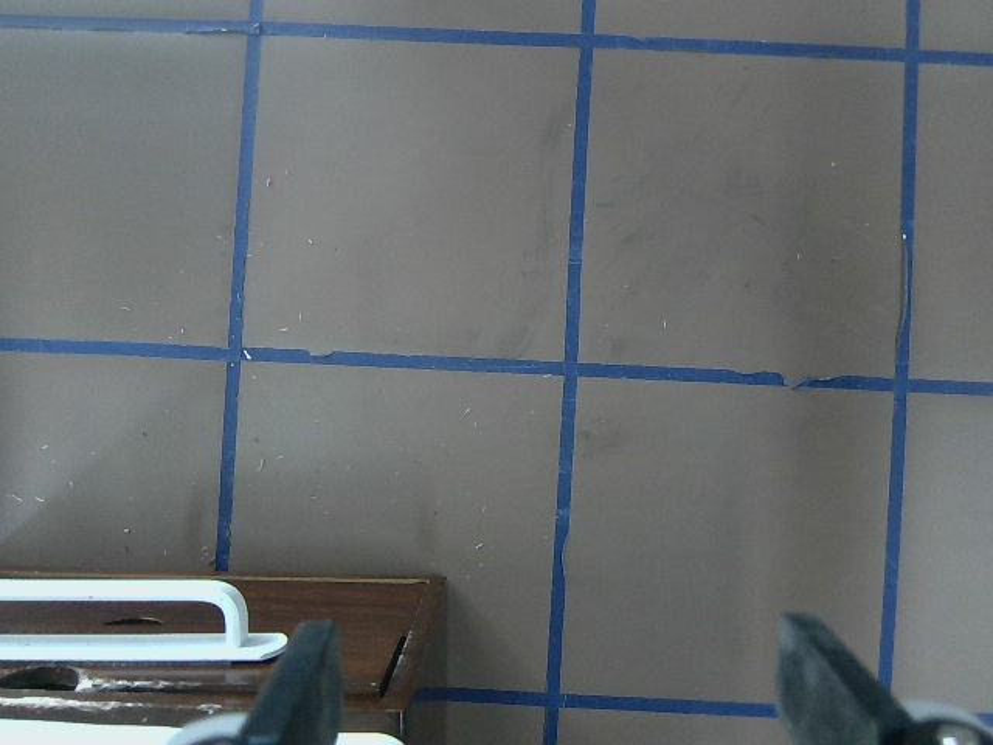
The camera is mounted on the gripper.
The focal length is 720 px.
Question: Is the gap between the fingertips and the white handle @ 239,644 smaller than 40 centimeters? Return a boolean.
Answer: True

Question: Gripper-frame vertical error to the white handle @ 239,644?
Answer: 11.1 centimeters down

